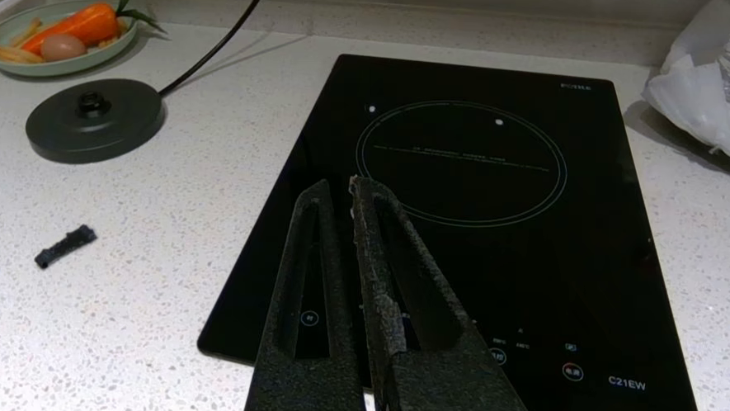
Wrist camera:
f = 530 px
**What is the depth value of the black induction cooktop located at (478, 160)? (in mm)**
508 mm

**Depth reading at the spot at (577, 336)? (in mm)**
371 mm

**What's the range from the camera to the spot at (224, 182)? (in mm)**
481 mm

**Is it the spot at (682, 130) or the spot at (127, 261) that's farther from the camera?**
the spot at (682, 130)

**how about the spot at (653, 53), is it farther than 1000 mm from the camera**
no

